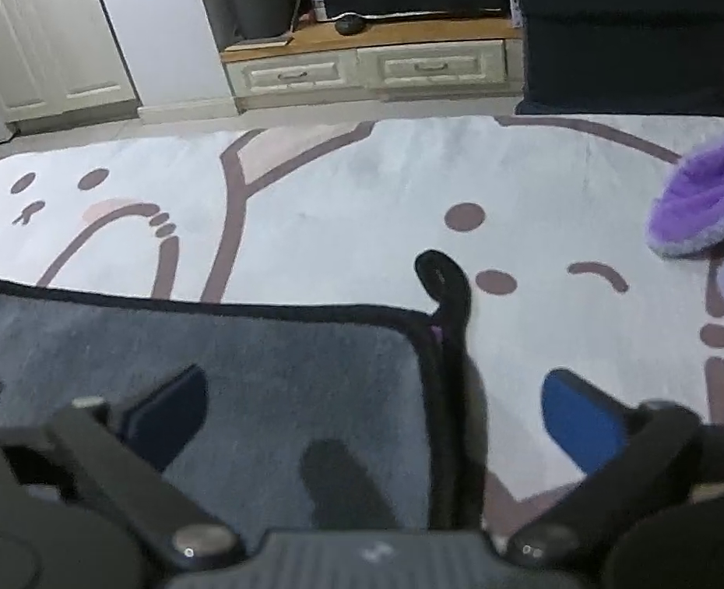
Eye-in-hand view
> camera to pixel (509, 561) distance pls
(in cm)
about 5.7 cm
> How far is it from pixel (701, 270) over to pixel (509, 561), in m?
about 0.211 m
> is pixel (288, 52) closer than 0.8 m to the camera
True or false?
false
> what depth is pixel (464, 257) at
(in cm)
about 25.4 cm
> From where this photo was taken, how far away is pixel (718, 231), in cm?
about 21.0 cm
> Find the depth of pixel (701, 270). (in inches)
about 8.6 in
